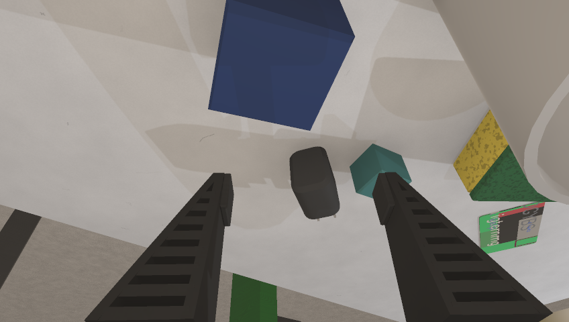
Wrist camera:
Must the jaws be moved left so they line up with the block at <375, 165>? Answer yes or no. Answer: No.
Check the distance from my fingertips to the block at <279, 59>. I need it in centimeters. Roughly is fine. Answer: 5cm.
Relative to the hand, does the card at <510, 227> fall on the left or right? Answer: Right.
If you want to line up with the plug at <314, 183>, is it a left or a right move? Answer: Right.
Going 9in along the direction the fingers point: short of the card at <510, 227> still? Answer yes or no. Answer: No.
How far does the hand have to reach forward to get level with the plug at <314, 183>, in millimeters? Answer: 55mm.
